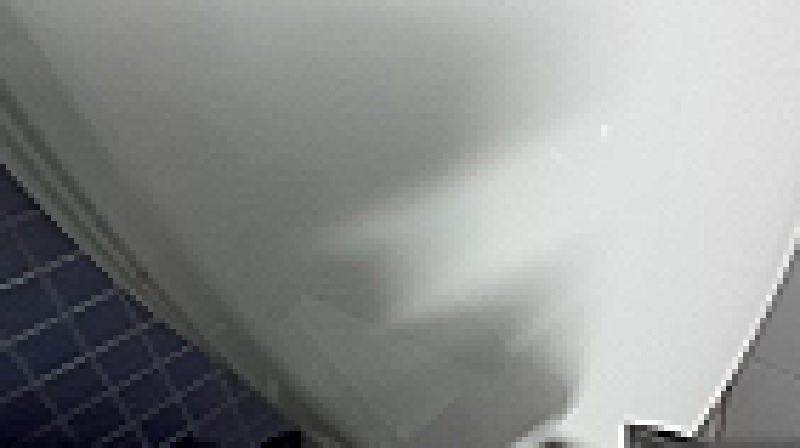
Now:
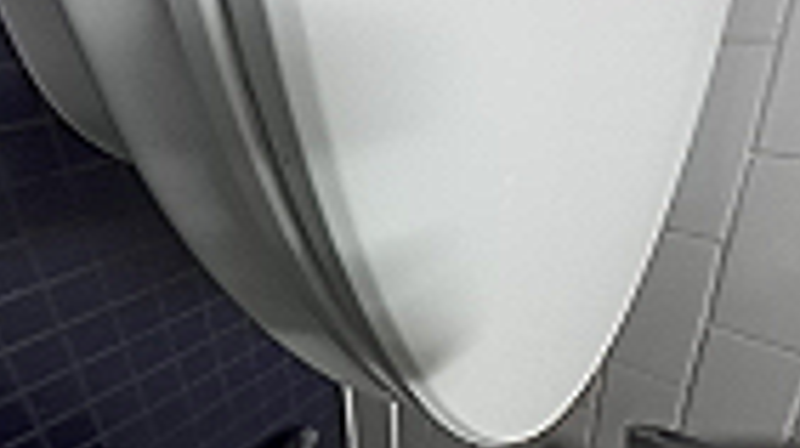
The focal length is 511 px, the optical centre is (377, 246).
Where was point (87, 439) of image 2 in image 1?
[180, 429]
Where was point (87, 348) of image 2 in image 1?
[168, 346]
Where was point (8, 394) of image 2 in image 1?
[99, 393]
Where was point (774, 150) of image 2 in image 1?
out of view
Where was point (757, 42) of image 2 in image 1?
out of view
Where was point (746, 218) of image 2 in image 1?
out of view
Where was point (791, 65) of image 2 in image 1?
out of view
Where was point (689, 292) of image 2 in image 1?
out of view
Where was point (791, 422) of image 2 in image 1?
out of view
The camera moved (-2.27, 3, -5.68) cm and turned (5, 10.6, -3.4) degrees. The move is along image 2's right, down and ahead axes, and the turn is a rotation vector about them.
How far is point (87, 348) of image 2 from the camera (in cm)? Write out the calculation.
Same point in image 1: (168, 346)
Lens distortion: small
Without the rotation = (168, 346) rotated by (-5, -10.6, 3.4) degrees = (33, 389)
Shift in x = 33 - 87 = -54 px
Pixels from centre = 33 - 377 = -344 px
Depth = (focal length × move right - pixels from centre × move ahead) / shift = (511 × (-2.27) - (-344) × (-5.68)) / (-54) = (-1159.97 - 1953.92) / (-54) = -3113.89 / (-54) = 57.7 cm
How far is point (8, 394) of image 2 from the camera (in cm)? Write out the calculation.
Same point in image 1: (99, 393)
Lens distortion: small
Without the rotation = (99, 393) rotated by (-5, -10.6, 3.4) degrees = (-62, 444)
Shift in x = -62 - 8 = -70 px
Pixels from centre = -62 - 377 = -439 px
Depth = (focal length × move right - pixels from centre × move ahead) / shift = (511 × (-2.27) - (-439) × (-5.68)) / (-70) = (-1159.97 - 2493.52) / (-70) = -3653.49 / (-70) = 52.2 cm
